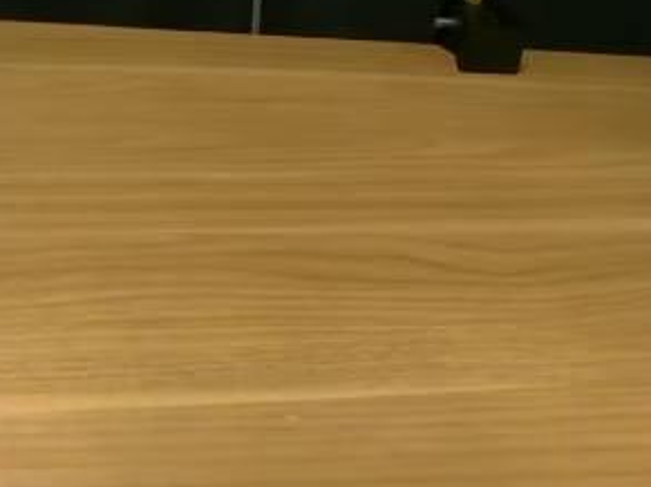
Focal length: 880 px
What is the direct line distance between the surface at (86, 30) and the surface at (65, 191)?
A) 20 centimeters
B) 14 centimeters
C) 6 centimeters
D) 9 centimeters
A) 20 centimeters
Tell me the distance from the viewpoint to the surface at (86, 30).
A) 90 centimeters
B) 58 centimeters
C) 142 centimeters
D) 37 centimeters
B) 58 centimeters
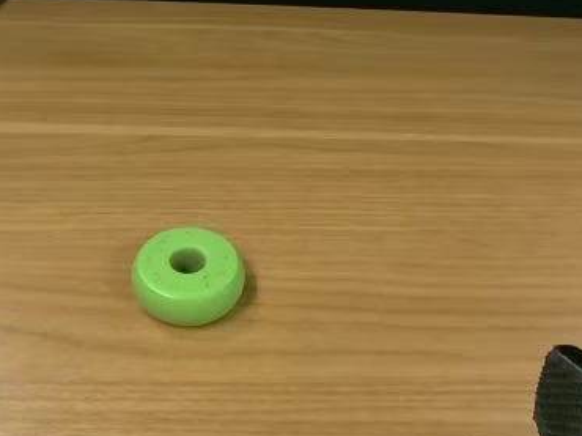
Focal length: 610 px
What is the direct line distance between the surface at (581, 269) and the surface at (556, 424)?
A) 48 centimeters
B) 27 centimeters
B) 27 centimeters
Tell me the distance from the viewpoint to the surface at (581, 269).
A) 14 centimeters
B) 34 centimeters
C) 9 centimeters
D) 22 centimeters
B) 34 centimeters
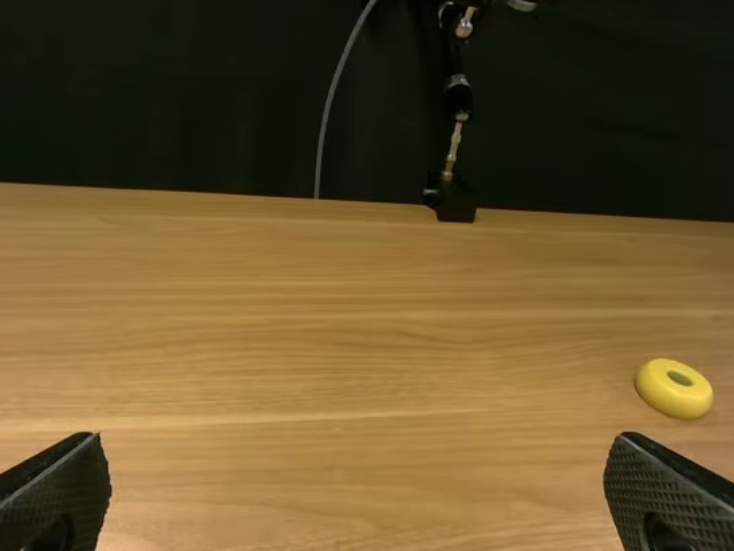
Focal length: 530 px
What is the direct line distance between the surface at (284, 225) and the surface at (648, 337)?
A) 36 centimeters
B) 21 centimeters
A) 36 centimeters
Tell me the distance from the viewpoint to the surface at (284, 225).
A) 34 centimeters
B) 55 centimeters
B) 55 centimeters
